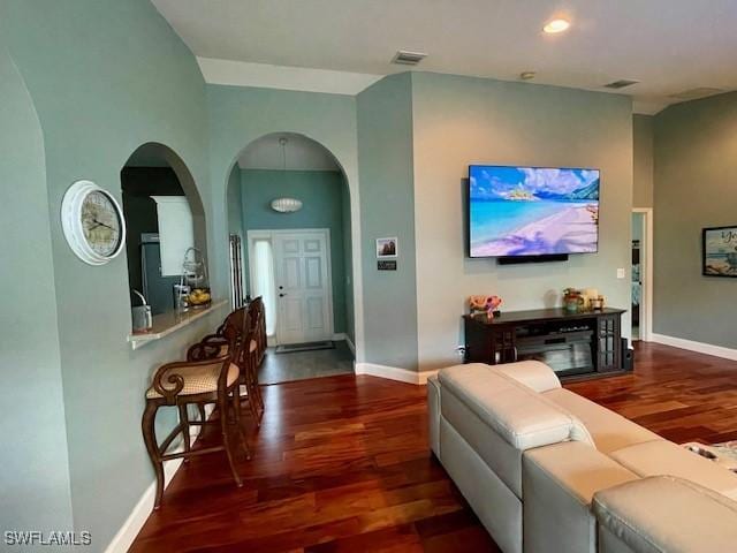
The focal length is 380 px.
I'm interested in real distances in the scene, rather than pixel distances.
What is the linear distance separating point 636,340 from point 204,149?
6503 millimetres

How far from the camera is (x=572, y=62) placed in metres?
3.85

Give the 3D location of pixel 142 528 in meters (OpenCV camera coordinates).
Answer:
(-1.26, 1.40, 2.09)

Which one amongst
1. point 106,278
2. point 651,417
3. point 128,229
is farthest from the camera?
point 128,229

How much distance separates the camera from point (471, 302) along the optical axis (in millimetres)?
4195

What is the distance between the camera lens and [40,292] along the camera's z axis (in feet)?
5.05

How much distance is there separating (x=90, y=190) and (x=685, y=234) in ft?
21.7

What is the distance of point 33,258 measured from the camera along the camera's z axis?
1.53 m

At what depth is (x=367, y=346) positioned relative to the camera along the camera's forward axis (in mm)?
4539

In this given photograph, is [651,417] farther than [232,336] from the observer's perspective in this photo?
Yes

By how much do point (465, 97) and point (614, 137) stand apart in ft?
6.79

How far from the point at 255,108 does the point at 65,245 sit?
9.75ft

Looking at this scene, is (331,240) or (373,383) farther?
(331,240)

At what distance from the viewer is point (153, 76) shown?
2.69 m

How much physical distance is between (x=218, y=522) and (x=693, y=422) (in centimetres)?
362

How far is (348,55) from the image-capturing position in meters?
3.69

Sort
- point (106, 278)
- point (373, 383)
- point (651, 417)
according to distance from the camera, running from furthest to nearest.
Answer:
1. point (373, 383)
2. point (651, 417)
3. point (106, 278)

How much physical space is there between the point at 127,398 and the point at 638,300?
21.9ft

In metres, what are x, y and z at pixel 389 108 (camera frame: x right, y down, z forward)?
(0.23, -1.84, 4.14)

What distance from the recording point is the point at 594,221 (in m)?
4.47

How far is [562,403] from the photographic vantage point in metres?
2.35

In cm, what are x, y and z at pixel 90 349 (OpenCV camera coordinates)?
(-130, 34, 177)
